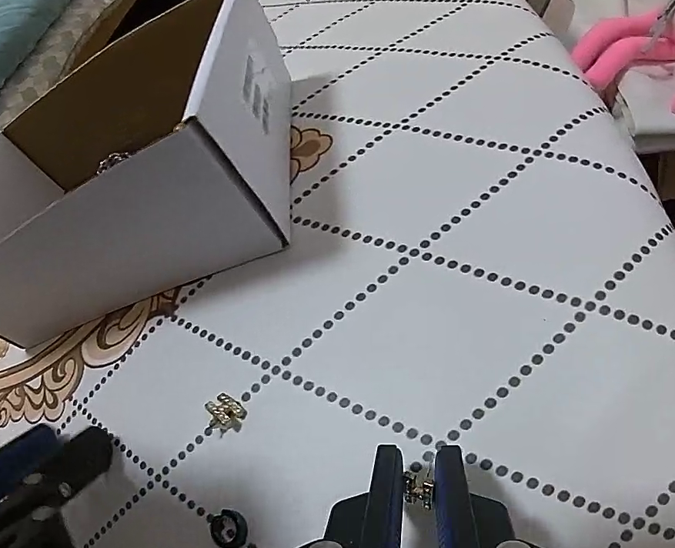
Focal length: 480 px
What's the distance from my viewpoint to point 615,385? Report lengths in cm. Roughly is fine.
12 centimeters

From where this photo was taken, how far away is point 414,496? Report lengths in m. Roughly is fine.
0.12 meters

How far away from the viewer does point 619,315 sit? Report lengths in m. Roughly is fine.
0.13 meters

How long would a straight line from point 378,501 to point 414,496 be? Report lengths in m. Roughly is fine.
0.04 meters

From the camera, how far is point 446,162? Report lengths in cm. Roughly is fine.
18 centimeters

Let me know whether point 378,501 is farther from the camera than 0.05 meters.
yes

